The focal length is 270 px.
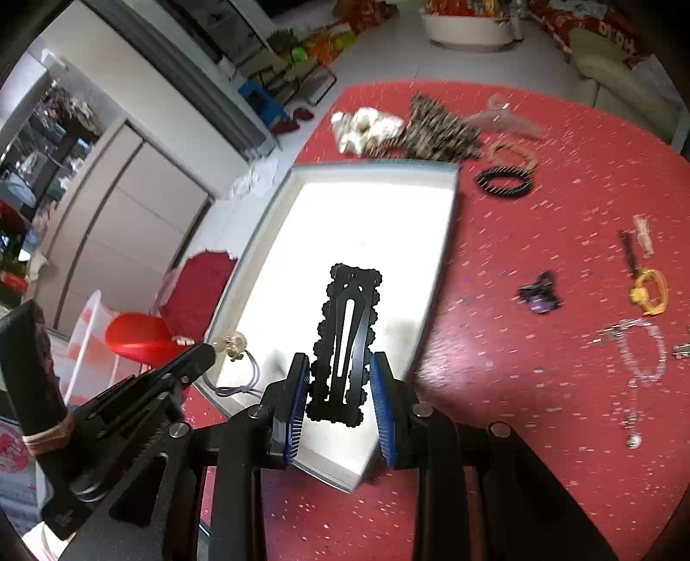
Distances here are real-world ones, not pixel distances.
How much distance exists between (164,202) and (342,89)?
4.612 feet

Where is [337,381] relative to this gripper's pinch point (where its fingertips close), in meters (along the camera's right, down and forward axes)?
(-0.001, 0.004, -0.009)

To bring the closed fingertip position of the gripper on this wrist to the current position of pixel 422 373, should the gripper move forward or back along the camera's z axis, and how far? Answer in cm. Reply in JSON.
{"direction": "forward", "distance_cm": 7.0}

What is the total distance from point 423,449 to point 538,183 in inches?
11.41

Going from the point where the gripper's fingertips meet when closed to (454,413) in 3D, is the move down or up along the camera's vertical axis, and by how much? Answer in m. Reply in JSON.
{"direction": "down", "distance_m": 0.056}

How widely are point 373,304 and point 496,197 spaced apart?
0.654ft

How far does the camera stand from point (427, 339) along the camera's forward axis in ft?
0.68

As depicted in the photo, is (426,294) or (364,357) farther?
(426,294)

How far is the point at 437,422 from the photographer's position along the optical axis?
68mm

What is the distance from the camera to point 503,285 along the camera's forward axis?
7.69 inches

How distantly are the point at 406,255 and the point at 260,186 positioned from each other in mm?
1342

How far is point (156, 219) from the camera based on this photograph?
1.18 meters

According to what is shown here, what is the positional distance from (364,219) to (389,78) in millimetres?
1783

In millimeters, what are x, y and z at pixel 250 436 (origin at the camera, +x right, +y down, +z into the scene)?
(-25, 40, 64)

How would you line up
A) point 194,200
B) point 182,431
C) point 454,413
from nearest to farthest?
point 182,431 → point 454,413 → point 194,200

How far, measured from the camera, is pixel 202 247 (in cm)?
137.7

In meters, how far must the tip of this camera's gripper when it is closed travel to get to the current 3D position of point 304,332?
0.13

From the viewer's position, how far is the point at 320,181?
318 mm

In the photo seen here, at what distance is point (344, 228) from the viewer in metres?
0.28

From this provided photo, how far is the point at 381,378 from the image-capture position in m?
0.10

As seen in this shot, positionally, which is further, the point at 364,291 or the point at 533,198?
the point at 533,198

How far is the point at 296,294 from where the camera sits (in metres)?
0.27

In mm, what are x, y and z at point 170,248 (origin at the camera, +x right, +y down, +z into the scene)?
(-978, -269, 1317)

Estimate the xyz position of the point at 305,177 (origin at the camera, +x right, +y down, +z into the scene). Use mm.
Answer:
(-43, -153, 321)

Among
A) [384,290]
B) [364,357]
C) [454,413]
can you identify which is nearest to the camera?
[364,357]

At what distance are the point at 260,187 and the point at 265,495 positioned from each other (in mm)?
1437

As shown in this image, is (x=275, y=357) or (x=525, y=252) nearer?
(x=525, y=252)
